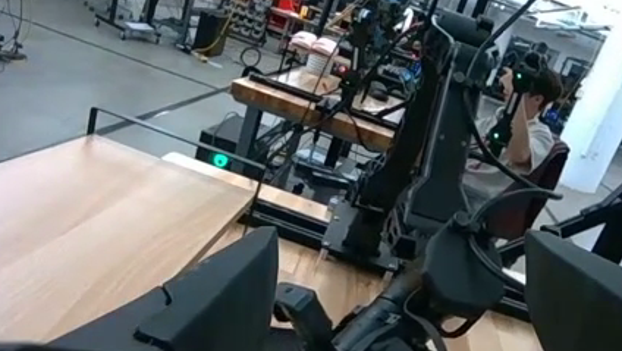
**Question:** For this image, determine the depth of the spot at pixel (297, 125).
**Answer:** Around 2.03 m.

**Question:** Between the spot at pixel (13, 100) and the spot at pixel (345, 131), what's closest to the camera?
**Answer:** It looks like the spot at pixel (345, 131) is nearer.

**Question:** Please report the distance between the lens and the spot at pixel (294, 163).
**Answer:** That's 2.97 m.

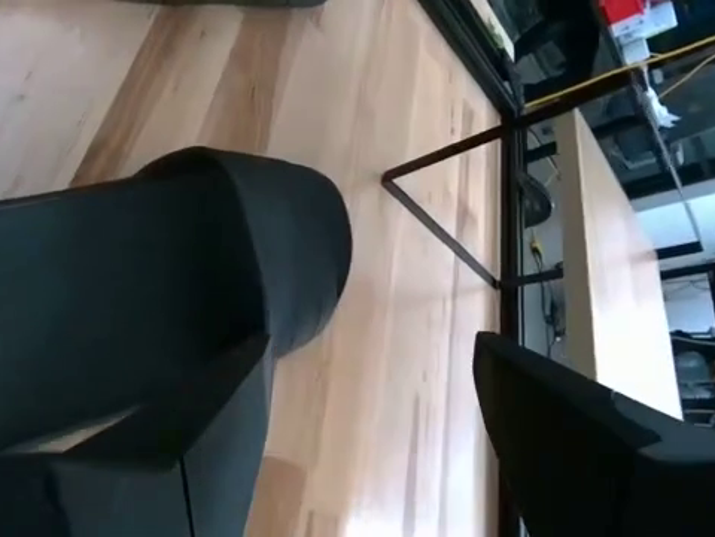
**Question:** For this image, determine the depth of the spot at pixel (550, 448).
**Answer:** Around 0.08 m.

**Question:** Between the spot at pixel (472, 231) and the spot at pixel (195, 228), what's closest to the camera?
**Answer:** It looks like the spot at pixel (195, 228) is nearer.

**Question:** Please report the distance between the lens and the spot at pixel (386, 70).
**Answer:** That's 0.43 m.

